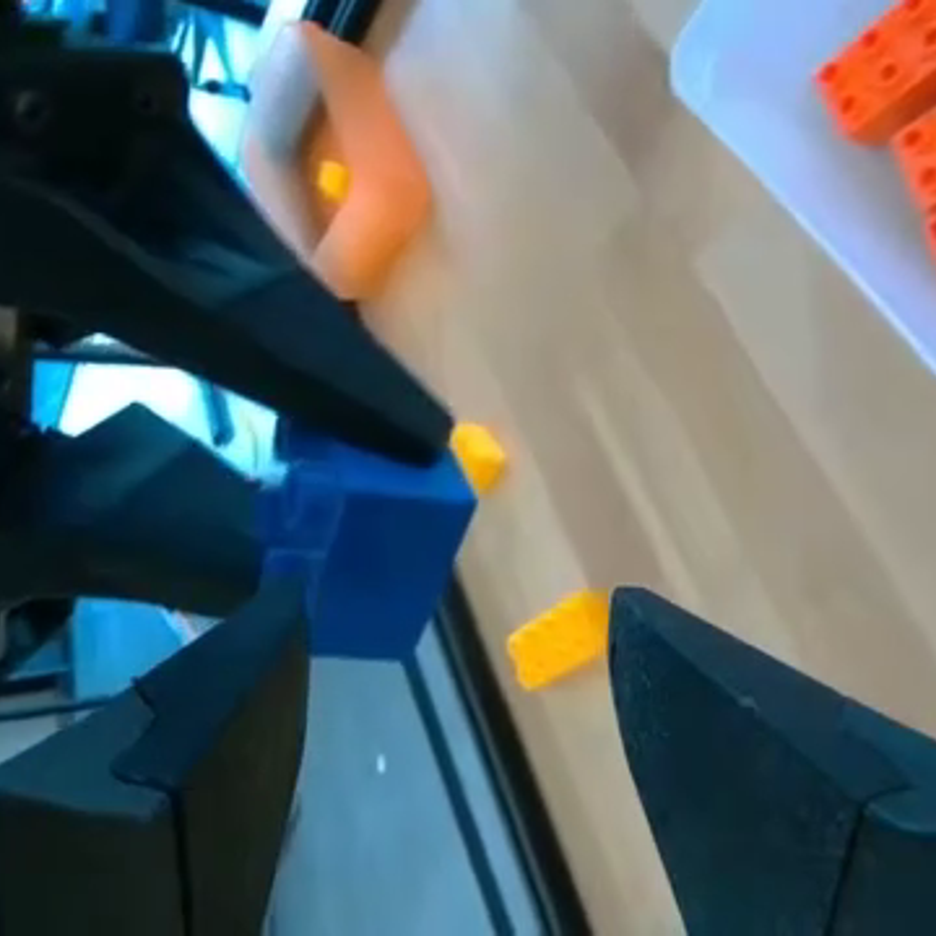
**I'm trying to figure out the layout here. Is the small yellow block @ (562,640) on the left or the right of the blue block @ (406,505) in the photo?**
right

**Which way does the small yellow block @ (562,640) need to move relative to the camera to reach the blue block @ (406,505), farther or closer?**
closer

